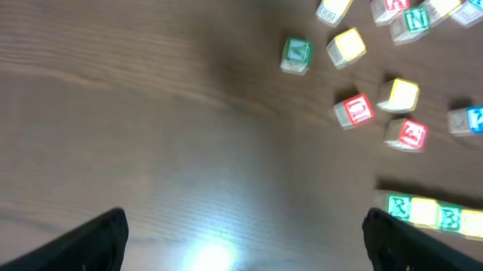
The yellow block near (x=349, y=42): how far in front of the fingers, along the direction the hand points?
0.247 m
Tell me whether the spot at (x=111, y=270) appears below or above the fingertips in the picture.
below
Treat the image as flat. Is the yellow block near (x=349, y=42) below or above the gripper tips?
above
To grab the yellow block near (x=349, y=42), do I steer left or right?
right
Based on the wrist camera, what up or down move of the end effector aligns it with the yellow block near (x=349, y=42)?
0.044 m up
